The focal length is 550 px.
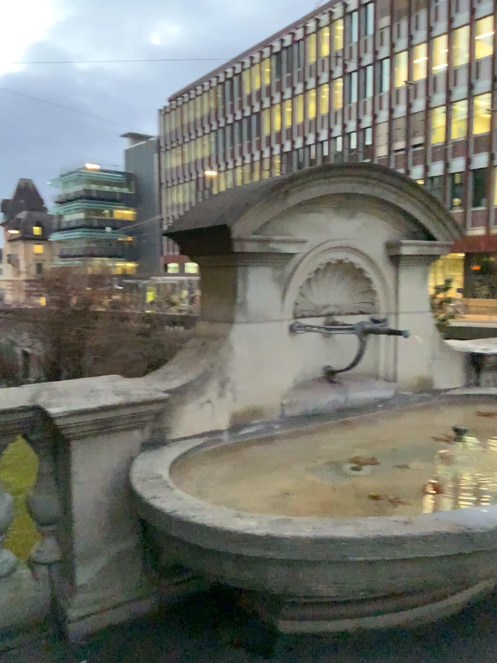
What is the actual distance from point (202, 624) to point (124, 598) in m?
0.38

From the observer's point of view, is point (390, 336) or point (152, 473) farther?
point (390, 336)

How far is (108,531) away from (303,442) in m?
1.21

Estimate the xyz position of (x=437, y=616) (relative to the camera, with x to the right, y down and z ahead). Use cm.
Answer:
(87, 133, 252)

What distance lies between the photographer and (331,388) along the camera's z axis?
3.36 m

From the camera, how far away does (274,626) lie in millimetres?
2492

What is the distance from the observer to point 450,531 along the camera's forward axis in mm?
1829

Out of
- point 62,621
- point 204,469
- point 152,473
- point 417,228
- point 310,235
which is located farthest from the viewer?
point 417,228

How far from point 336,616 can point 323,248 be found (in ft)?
6.21

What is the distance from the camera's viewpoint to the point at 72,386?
254 centimetres

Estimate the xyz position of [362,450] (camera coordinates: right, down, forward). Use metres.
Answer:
(0.74, 0.81, 3.54)

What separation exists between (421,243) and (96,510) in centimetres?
250

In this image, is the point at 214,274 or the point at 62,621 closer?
the point at 62,621

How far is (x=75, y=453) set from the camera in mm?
2408

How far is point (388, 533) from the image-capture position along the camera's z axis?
1.79 metres

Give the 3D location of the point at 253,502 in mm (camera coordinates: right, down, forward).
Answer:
(34, 969, 3004)

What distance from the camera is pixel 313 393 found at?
3260 millimetres

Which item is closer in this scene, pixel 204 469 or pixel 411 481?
pixel 204 469

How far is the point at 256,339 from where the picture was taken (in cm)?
298

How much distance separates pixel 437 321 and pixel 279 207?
151 centimetres

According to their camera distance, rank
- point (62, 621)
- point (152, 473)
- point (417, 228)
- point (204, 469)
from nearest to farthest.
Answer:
point (152, 473)
point (62, 621)
point (204, 469)
point (417, 228)

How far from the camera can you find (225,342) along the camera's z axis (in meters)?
2.86

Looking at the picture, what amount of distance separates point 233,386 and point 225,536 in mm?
1153
